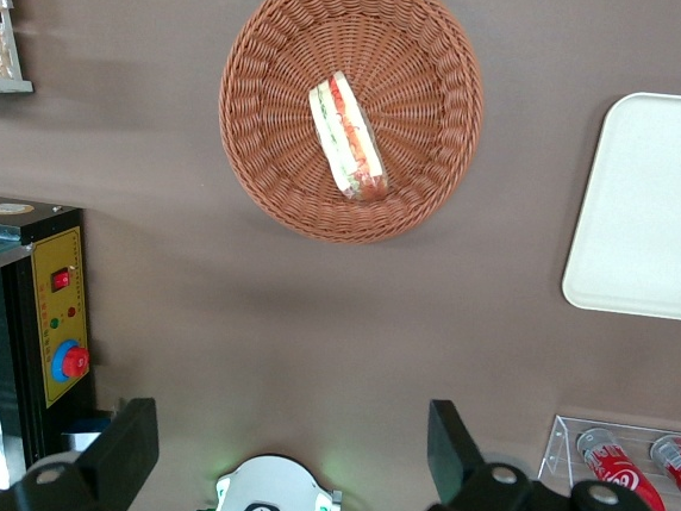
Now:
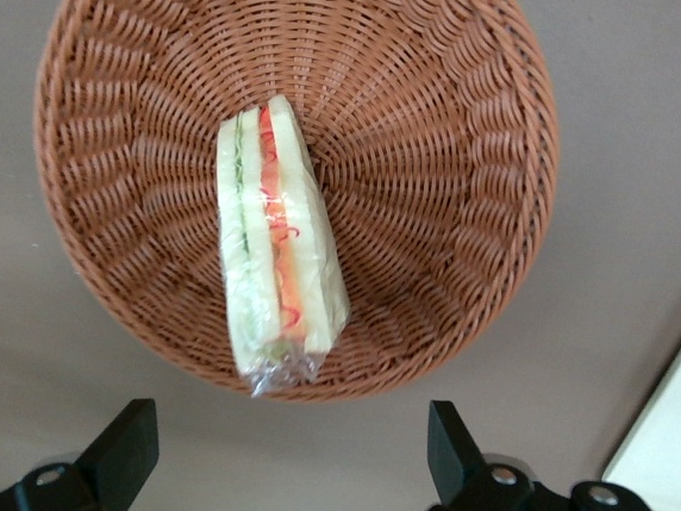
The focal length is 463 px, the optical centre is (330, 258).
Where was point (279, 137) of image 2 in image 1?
[341, 90]
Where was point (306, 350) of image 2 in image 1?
[371, 175]
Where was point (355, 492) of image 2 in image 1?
[407, 324]
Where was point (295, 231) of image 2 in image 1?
[357, 128]
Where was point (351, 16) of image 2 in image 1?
[369, 27]
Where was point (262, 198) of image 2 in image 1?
[338, 117]
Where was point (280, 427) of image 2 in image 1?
[355, 283]
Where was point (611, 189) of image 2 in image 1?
[523, 97]
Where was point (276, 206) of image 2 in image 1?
[346, 119]
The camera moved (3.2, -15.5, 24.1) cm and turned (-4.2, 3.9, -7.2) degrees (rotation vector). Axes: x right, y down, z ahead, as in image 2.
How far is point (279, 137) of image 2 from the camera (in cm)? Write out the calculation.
In image 1: (341, 90)
Lens distortion: small
Corrected for the turn = (341, 90) rotated by (4.2, -3.9, 7.2) degrees = (333, 52)
Disparity in y = 52 - 137 = -85 px
Pixels from centre = 52 - 258 = -206 px
Depth = (focal length * move down - pixels from centre * move ahead) / disparity = (463 * (-15.5) - (-206) * 24.1) / (-85) = (-7176.5 - (-4964.6)) / (-85) = -2211.9 / (-85) = 26.0 cm
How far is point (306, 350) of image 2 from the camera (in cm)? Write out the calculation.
In image 1: (371, 175)
Lens distortion: small
Corrected for the turn = (371, 175) rotated by (4.2, -3.9, 7.2) degrees = (352, 144)
Disparity in y = 144 - 350 = -206 px
Pixels from centre = 144 - 258 = -114 px
Depth = (focal length * move down - pixels from centre * move ahead) / disparity = (463 * (-15.5) - (-114) * 24.1) / (-206) = (-7176.5 - (-2747.4)) / (-206) = -4429.1 / (-206) = 21.5 cm
